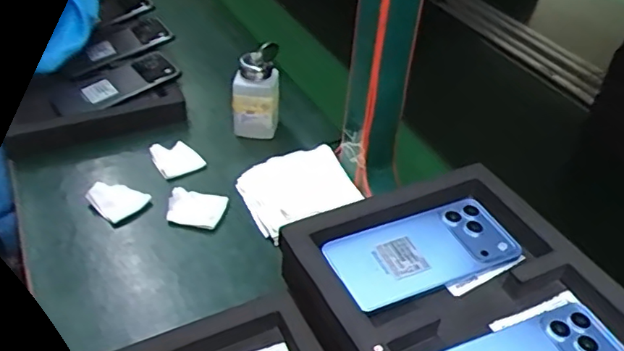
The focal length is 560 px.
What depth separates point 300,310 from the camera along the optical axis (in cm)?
47.4

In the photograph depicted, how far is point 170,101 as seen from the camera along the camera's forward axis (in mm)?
690

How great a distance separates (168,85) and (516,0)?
1.033 metres

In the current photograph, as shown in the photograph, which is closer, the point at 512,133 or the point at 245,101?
the point at 245,101

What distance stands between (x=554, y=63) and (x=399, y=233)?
2.043 ft

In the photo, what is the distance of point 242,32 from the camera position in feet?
3.296

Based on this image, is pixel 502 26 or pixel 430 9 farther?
pixel 502 26

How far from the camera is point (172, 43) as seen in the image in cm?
77.3

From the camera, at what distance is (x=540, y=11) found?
149.2cm

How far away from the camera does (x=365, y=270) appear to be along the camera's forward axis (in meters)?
0.451

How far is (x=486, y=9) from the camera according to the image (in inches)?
41.72

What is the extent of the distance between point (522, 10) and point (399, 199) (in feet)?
3.713

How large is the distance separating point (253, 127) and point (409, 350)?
362 millimetres

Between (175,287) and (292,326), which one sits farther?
(175,287)

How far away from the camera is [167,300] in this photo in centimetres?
51.3

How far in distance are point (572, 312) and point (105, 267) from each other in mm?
417

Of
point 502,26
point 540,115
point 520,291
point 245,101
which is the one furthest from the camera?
point 502,26

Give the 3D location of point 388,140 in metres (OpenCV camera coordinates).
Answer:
(0.082, -0.038, 0.596)

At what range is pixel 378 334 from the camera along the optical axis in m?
0.390

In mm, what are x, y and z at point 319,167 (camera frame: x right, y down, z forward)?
(9, -10, 649)

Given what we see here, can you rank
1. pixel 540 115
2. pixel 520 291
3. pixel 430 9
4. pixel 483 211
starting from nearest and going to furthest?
pixel 520 291 < pixel 483 211 < pixel 540 115 < pixel 430 9

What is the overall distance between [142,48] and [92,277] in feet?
1.122

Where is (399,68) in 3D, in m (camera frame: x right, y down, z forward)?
(0.088, -0.107, 0.557)
